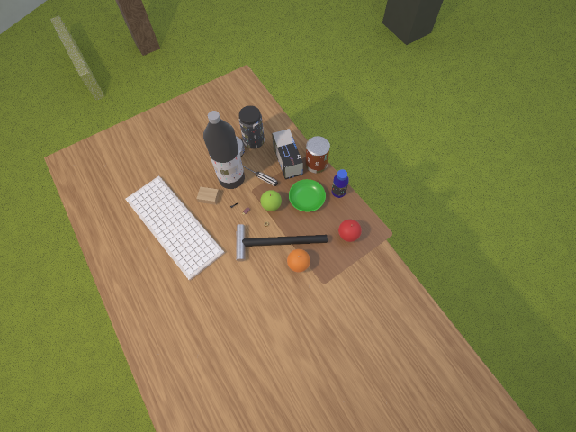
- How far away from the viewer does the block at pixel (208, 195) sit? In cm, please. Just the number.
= 121.1
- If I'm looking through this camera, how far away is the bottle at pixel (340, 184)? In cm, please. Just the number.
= 115.3
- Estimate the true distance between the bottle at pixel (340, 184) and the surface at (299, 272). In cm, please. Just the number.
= 29.4
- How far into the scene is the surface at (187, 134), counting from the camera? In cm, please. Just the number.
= 134.6
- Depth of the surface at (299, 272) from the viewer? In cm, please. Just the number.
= 110.0
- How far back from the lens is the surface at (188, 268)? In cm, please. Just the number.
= 111.9
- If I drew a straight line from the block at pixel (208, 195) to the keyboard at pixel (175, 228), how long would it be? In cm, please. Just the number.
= 14.4
